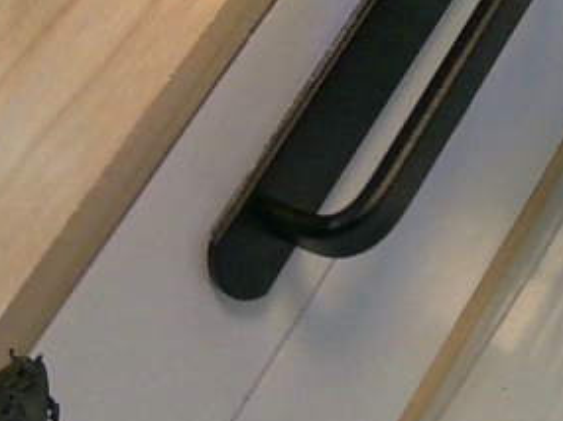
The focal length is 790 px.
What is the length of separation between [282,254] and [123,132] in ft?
0.20

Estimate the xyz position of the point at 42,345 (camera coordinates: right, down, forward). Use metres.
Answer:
(-0.053, 0.030, 0.173)

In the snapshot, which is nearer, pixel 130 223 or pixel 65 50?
pixel 130 223

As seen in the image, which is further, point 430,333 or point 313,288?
point 430,333

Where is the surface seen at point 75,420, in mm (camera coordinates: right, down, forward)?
(-49, 50, 186)

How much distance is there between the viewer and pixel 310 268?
0.765 feet

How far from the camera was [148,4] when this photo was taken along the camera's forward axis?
19.6 centimetres

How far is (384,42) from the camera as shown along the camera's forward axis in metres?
0.22

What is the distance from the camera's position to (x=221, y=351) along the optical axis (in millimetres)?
216

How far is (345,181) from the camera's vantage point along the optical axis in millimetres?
217

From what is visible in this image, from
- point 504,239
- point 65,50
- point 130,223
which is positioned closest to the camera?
point 130,223

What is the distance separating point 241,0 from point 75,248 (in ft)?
0.23

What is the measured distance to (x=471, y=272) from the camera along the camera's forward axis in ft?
1.05

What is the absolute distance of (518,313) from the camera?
339 millimetres

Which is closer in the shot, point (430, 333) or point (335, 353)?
point (335, 353)

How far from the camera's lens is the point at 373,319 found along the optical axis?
272mm

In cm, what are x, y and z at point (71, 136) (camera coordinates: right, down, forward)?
(-4.9, -1.7, 18.4)

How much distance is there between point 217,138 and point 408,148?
0.05 meters

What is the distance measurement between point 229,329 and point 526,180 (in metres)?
0.17

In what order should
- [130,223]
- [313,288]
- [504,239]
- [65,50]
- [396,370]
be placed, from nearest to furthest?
[130,223]
[65,50]
[313,288]
[396,370]
[504,239]

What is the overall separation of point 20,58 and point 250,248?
3.19 inches

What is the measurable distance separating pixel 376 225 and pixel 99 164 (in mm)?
68

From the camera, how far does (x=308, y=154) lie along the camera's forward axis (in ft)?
0.69
